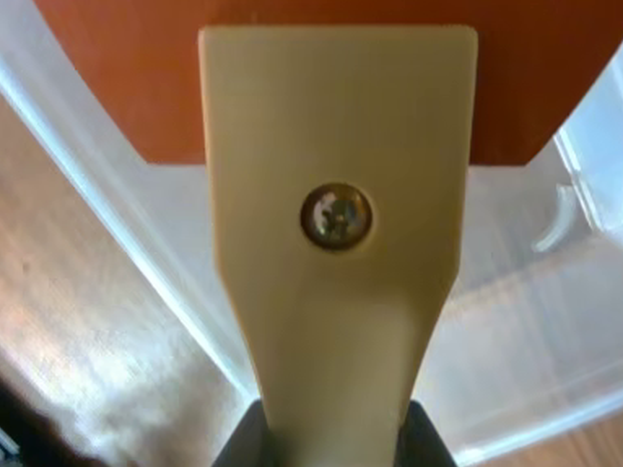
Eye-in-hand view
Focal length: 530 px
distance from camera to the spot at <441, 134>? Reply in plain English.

The camera is separated from the spot at <441, 134> by 63 mm.

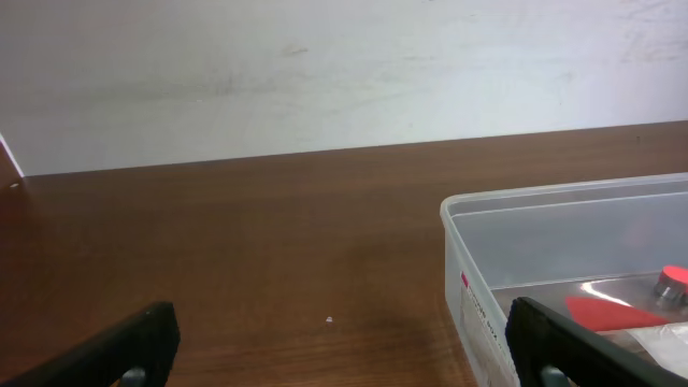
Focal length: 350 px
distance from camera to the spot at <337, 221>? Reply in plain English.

The camera is separated from the spot at <337, 221> by 436 mm.

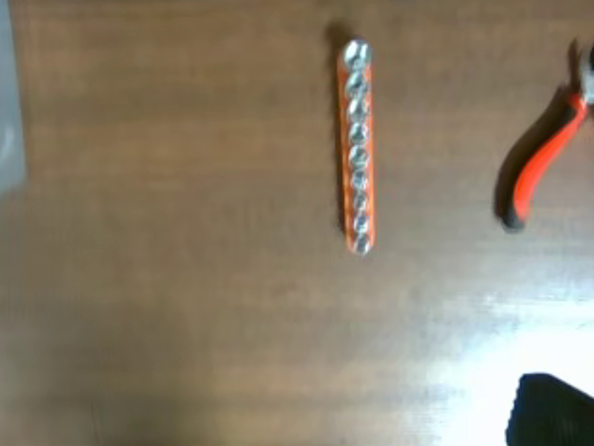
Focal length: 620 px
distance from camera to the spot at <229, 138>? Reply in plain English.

The camera is separated from the spot at <229, 138> by 376 mm.

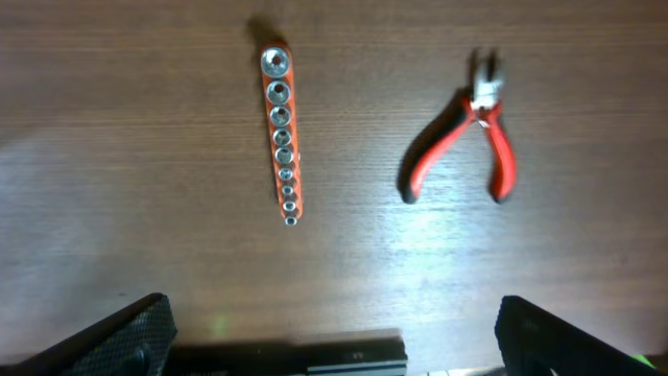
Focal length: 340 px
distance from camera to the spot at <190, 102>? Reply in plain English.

The camera is separated from the spot at <190, 102> by 214 mm.

